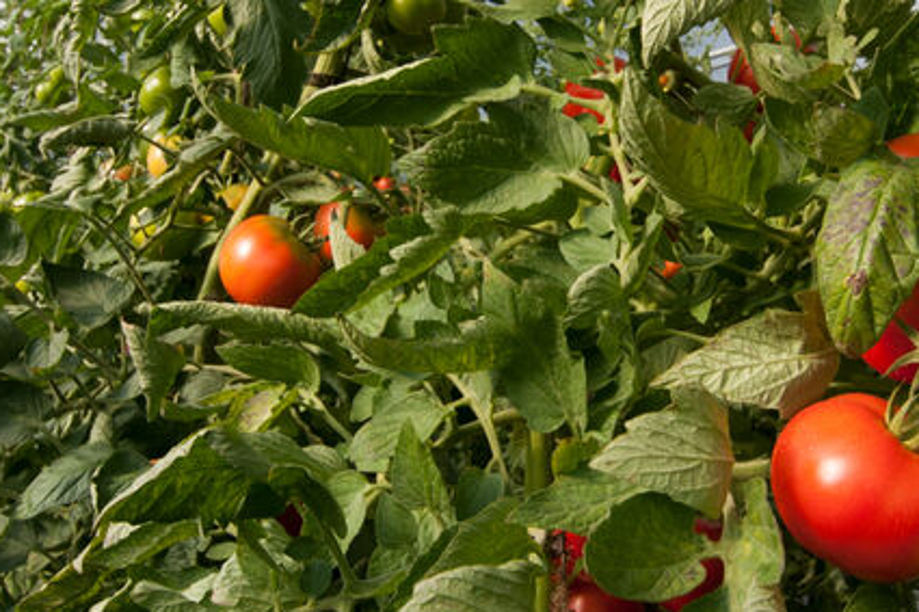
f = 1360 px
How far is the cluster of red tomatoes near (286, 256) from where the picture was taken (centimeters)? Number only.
84.9
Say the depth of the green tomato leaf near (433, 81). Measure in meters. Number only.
0.611
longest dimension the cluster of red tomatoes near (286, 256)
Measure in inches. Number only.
4.1
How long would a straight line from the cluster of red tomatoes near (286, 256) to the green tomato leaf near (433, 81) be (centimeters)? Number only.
25.8
